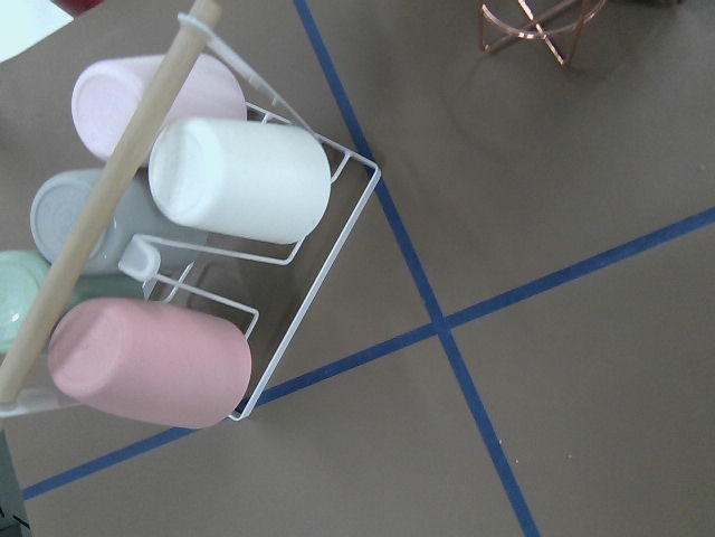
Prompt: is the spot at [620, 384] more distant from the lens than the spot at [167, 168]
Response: yep

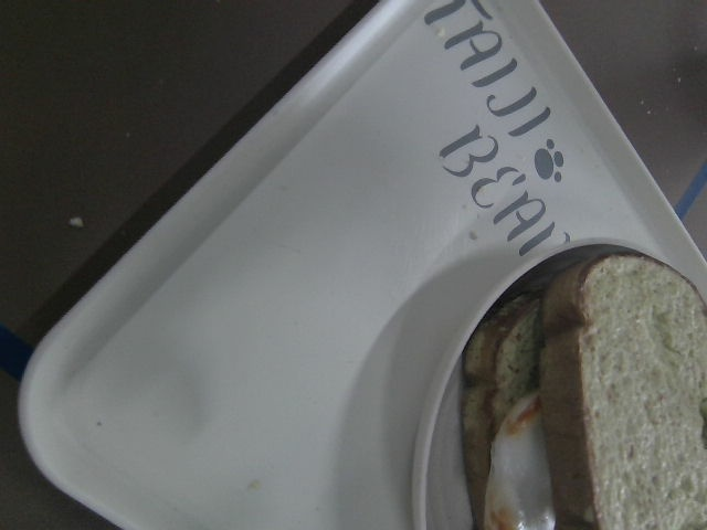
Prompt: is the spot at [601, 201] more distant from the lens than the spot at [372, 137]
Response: yep

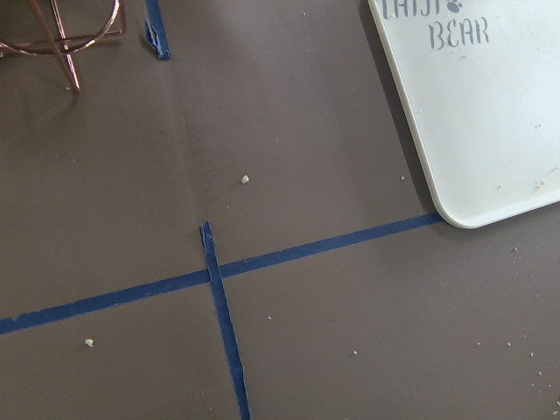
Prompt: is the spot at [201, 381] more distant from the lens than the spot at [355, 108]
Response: nope

